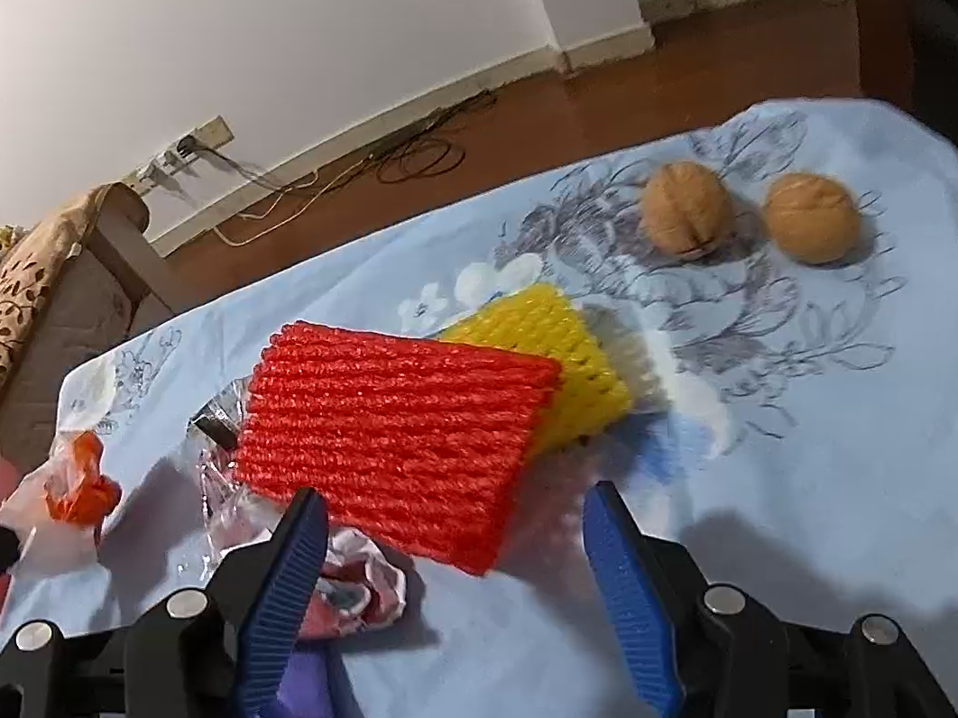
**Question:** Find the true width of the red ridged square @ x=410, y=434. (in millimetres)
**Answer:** ~57 mm

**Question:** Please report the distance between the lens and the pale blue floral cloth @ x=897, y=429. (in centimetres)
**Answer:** ~12.7 cm

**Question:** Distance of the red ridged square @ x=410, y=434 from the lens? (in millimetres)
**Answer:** ~154 mm

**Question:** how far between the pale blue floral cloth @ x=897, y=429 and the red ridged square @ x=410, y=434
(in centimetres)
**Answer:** ~14.7 cm

